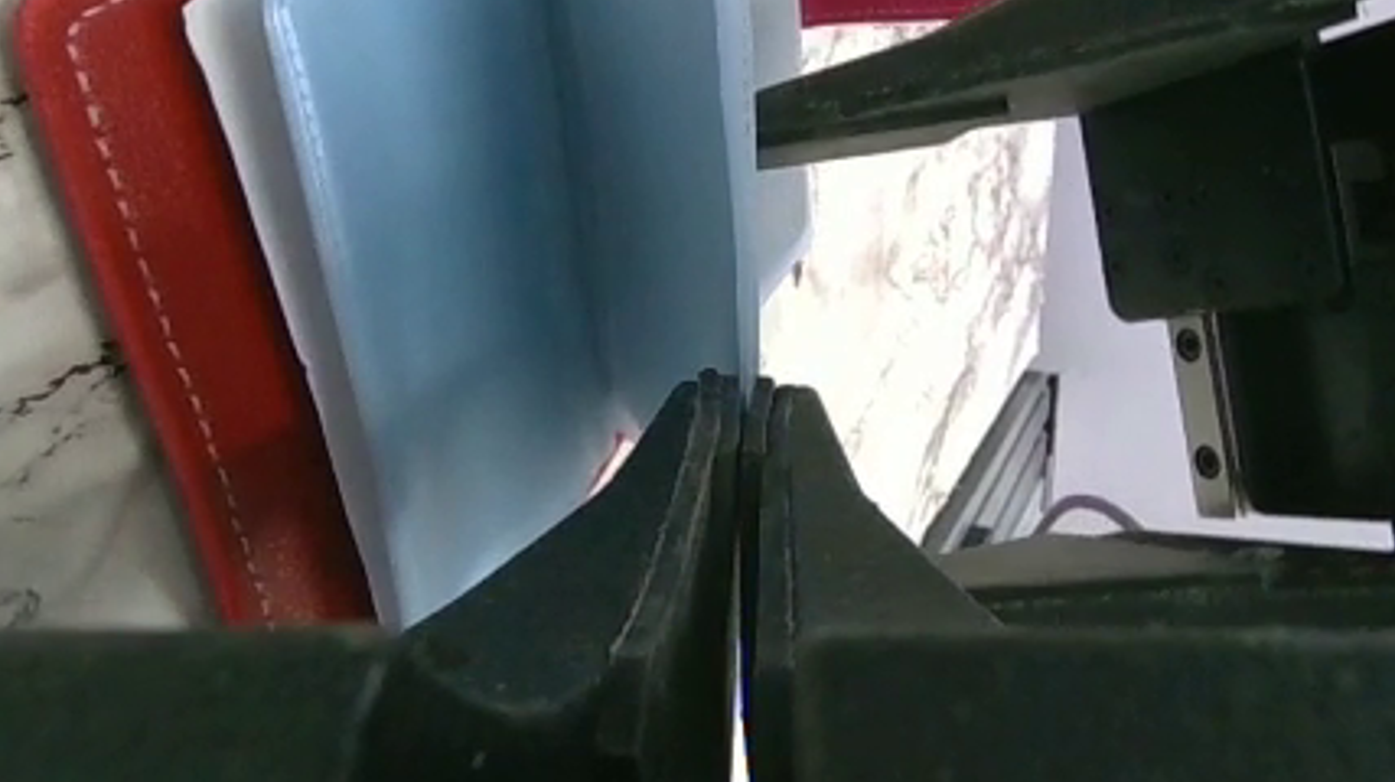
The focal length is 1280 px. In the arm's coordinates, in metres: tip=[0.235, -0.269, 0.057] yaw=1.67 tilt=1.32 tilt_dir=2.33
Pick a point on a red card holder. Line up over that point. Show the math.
Red card holder: at (132, 138)
Going straight down, the gripper lands at: (546, 388)
Offset right in the picture ≈ -0.045 m
Offset up in the picture ≈ 0.037 m
Picture right, in the arm's axes = (cos(yaw), sin(yaw)) = (cos(1.67), sin(1.67)) = (-0.099, 0.995)
Picture up, in the arm's axes = (-sin(yaw), cos(yaw)) = (-0.995, -0.099)
Move = offset right × picture right + offset up × picture up = -0.045 × (-0.099, 0.995) + 0.037 × (-0.995, -0.099) = (-0.032, -0.048) m
New position = tip + move = (0.235, -0.269) + (-0.032, -0.048) = (0.203, -0.317) m
Distance to move = √((-0.032)² + (-0.048)²) = 0.058 m
Lined up to begin with (within 0.02 m)? 0.058 ≥ 0.02, so no
